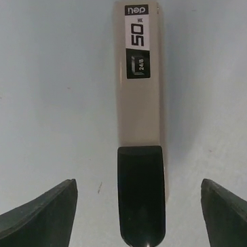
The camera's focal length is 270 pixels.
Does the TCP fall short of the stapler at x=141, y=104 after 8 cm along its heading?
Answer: no
